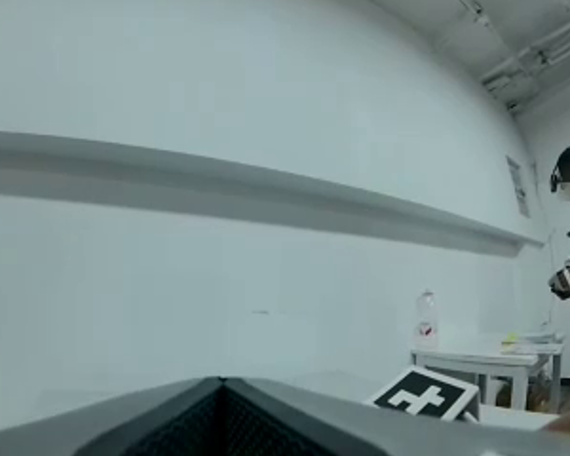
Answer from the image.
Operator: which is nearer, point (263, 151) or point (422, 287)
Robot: point (263, 151)
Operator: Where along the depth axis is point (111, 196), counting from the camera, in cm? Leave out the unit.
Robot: 81.0
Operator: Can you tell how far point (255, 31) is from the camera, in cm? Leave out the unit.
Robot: 110.3
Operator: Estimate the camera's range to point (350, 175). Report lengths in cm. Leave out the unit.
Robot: 116.9
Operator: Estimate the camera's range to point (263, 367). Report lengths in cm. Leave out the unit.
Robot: 97.3
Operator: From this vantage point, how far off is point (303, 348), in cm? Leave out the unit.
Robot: 107.3
